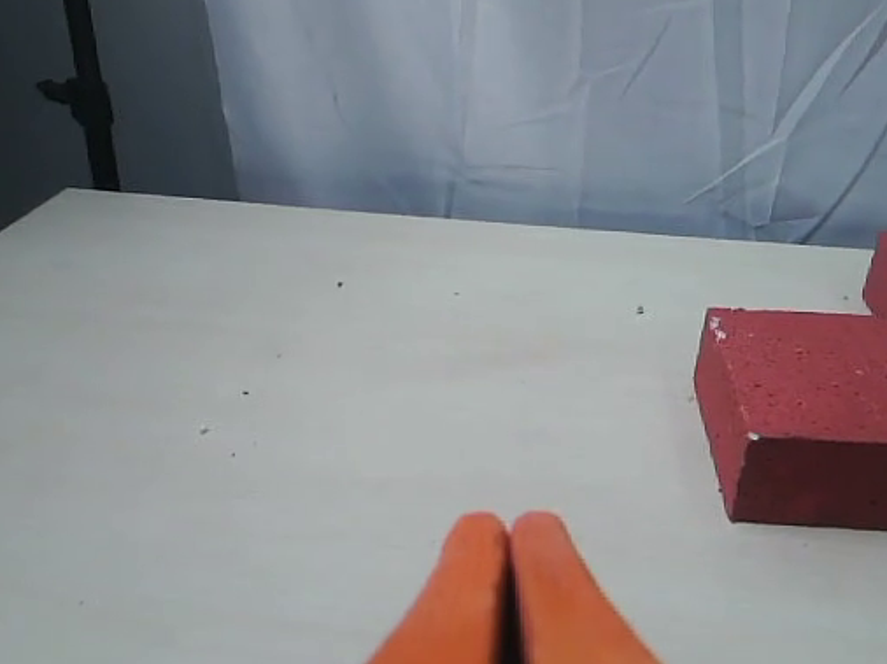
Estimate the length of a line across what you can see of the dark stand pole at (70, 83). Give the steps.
Actual size ≈ 5.0 cm
Edges: (41, 90), (102, 77)
Size in the image = √((102 − 41)² + (90 − 77)²) = 62 px
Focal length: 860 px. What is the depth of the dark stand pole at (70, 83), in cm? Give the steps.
Depth = focal length × actual size / size in the image = 860 × 5.0 / 62 = 69.4 cm
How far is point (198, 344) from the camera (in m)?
0.52
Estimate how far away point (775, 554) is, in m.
0.38
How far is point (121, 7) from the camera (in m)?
0.70
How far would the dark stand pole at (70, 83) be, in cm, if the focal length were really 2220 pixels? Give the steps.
Depth = focal length × actual size / size in the image = 2220 × 5.0 / 62 = 179.0 cm
